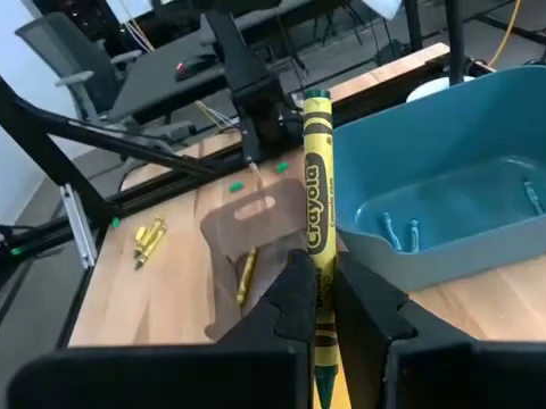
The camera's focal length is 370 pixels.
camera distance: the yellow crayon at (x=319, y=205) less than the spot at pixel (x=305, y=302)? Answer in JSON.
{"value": false}

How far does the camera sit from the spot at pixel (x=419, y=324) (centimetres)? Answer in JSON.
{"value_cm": 6.2}

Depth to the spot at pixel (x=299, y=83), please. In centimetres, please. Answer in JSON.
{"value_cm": 302.6}

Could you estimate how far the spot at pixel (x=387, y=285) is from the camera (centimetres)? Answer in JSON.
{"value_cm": 7.9}

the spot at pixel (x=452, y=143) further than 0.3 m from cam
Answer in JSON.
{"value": true}

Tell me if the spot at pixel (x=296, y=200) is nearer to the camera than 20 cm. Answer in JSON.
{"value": false}

